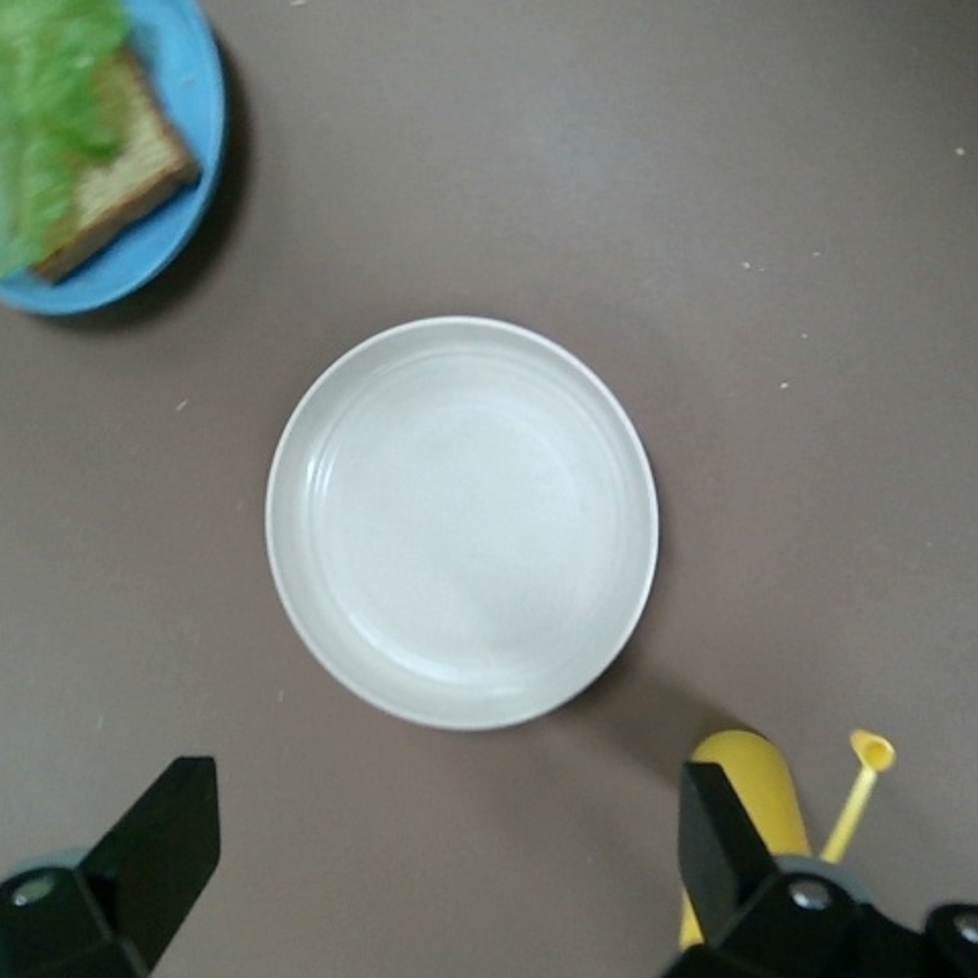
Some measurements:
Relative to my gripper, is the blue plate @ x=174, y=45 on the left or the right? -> left
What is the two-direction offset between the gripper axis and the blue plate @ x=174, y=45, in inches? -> left by 6.5in; up by 10.5in
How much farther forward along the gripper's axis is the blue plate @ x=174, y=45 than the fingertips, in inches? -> 11.3in
